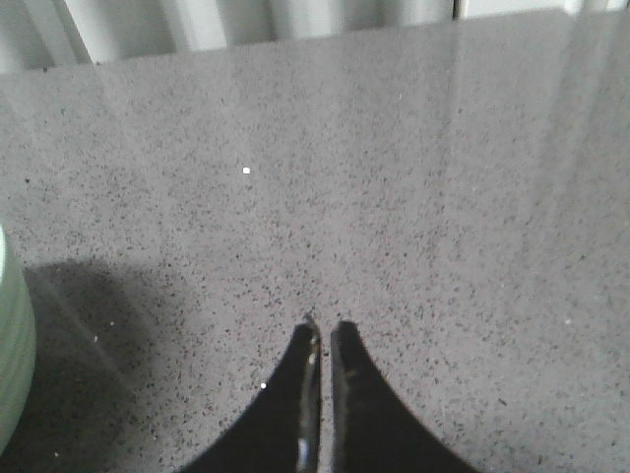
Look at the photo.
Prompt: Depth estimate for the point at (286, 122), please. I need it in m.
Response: ~0.437 metres

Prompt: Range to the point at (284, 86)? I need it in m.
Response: ~0.488 metres

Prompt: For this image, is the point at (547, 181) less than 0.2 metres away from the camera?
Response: No

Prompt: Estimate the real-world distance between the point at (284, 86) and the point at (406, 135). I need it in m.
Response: ~0.151 metres

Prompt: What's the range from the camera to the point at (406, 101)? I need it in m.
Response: ~0.442 metres

